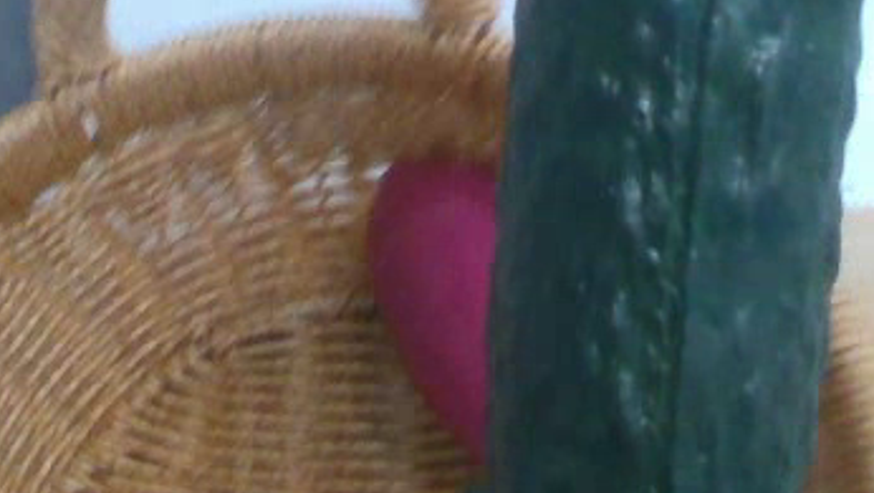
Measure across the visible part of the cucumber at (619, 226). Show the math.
True span ~ 3.2 cm
Edge pixels: (498, 211), (836, 253)
Apparent span = sqrt((836 - 498)**2 + (253 - 211)**2) = 341 px
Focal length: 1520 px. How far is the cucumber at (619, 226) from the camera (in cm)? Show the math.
Depth = focal length * true span / apparent span = 1520 * 3.2 / 341 = 14.3 cm
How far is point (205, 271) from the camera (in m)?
0.40
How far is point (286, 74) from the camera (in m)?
0.36
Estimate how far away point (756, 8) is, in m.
0.13
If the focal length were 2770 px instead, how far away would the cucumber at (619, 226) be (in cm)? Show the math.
Depth = focal length * true span / apparent span = 2770 * 3.2 / 341 = 26.0 cm
